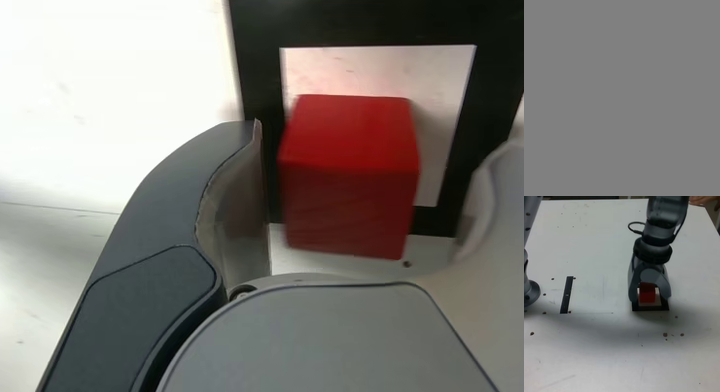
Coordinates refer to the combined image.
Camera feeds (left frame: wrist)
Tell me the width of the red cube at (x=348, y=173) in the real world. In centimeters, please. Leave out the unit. 3.9
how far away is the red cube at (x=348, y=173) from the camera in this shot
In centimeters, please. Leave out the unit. 10.9
